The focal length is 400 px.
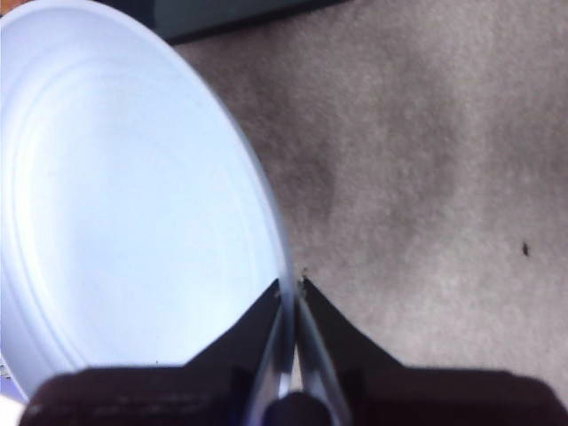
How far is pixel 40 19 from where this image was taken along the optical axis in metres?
0.153

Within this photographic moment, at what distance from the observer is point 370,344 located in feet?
0.291

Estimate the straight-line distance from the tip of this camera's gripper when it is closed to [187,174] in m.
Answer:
0.073

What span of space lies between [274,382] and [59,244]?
0.157m

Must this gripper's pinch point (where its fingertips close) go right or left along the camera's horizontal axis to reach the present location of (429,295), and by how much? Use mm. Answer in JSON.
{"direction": "right", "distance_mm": 67}

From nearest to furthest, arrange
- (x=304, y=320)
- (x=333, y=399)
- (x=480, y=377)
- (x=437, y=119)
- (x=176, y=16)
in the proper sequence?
1. (x=480, y=377)
2. (x=333, y=399)
3. (x=304, y=320)
4. (x=437, y=119)
5. (x=176, y=16)

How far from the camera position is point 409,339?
0.659 feet

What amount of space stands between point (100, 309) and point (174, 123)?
0.354 feet

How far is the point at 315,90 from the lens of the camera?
22.6cm

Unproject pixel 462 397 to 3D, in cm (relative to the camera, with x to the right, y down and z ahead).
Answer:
(2.3, 2.5, 5.4)

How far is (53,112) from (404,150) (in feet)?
0.548

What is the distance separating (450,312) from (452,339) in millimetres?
13

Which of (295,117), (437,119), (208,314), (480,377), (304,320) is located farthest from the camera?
(295,117)

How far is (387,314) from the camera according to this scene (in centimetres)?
20.6

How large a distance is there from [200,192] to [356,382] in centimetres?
11.5

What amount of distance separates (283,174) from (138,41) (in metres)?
0.110

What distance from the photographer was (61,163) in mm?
193

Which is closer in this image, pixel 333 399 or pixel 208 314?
pixel 333 399

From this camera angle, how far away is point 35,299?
217 mm

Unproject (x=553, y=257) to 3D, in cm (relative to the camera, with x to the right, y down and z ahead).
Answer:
(11.3, 2.0, 17.3)

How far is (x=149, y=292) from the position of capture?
18.6cm

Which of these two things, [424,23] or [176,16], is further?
[176,16]

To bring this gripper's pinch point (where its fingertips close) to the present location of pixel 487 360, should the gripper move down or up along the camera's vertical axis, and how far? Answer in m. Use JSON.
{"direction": "down", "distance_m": 0.039}

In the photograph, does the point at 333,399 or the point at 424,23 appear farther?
the point at 424,23

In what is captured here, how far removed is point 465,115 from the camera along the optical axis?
0.621ft

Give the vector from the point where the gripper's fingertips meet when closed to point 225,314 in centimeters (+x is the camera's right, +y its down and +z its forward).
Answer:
(-2.8, 1.3, 4.2)

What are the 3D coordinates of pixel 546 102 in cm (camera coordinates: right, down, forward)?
(11.0, -4.7, 17.4)
